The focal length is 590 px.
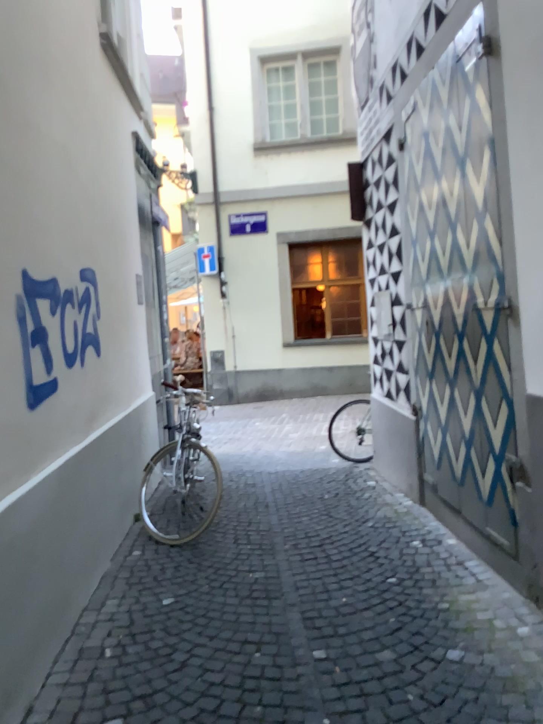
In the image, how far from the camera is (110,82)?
475cm

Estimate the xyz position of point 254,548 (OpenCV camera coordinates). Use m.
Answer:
(-0.10, 1.23, 3.76)

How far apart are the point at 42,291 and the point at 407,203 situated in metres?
2.51

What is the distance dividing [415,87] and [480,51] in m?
1.06

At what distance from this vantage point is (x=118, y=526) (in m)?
3.89

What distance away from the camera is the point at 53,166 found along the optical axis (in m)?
3.01

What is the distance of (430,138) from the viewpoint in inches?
138

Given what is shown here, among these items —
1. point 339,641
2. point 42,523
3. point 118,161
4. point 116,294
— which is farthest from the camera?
point 118,161

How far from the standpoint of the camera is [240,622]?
278 cm

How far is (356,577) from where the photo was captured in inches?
128

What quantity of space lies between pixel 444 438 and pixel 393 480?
114 centimetres

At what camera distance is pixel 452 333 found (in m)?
3.39

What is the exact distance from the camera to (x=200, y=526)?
13.4 ft

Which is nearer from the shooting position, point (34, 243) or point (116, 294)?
point (34, 243)

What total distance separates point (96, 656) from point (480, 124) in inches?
115

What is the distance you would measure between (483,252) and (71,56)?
2562 millimetres

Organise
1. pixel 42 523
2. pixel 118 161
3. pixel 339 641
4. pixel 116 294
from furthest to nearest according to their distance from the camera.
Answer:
pixel 118 161, pixel 116 294, pixel 339 641, pixel 42 523

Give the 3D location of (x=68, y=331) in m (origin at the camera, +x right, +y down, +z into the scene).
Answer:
(-1.06, -0.12, 3.11)

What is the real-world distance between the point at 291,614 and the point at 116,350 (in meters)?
2.26

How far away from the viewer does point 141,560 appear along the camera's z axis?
141 inches

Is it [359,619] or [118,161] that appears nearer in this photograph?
[359,619]

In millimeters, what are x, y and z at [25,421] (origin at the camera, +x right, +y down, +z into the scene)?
(-992, 273, 2404)

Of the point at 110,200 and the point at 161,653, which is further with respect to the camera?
the point at 110,200
